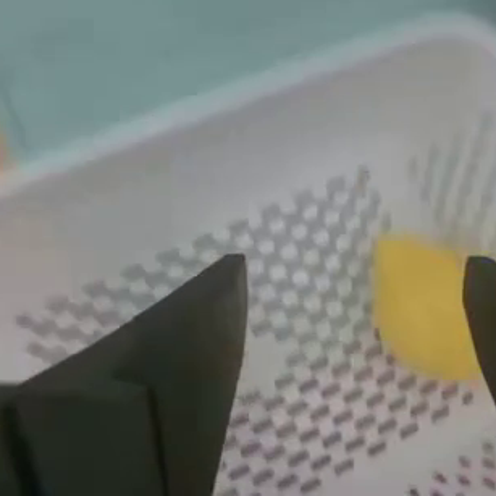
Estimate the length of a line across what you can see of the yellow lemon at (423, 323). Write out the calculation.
Physical span: about 5.0 cm
Edges: (410, 236), (431, 375)
Span in pixels = sqrt((431 - 410)^2 + (375 - 236)^2) = 141 px
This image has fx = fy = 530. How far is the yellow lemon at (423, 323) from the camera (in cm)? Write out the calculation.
Distance = focal length * physical span / span in pixels = 530 * 5.0 / 141 = 18.8 cm
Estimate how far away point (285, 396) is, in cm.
20.3
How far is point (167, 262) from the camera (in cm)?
20.2
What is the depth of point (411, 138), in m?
0.211
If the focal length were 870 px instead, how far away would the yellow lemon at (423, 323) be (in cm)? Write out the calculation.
Distance = focal length * physical span / span in pixels = 870 * 5.0 / 141 = 30.9 cm
